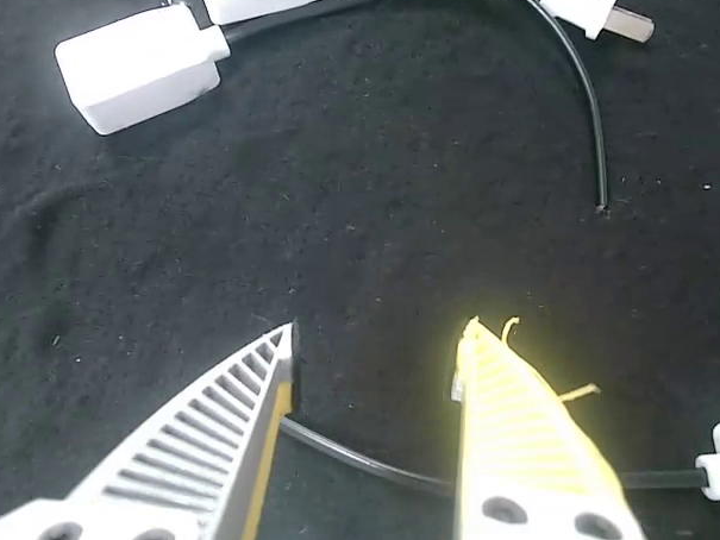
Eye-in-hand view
[request] How far does point (93, 457) lie from the point of view of this shot?
A) 0.168 m B) 0.347 m
[reply] A
[request] distance from camera to point (667, 281)?
A) 0.171 m B) 0.110 m C) 0.070 m
[reply] A
[request] dist point (675, 513) to point (270, 11)?
A) 0.139 m B) 0.208 m C) 0.310 m
[reply] B
[request] Is point (114, 483) in front of point (151, 236), as seen from the camera?
A) No B) Yes
[reply] B
[request] How far does point (675, 513) lie from the point of view of this shot?
A) 0.073 m B) 0.154 m
[reply] B
[request] What is the distance between the camera and point (270, 11)?
A) 0.081 m B) 0.198 m C) 0.309 m D) 0.127 m
[reply] B
[request] Tell me how far into the scene point (636, 70) sits, measured from the camera.
A) 0.191 m B) 0.090 m
[reply] A
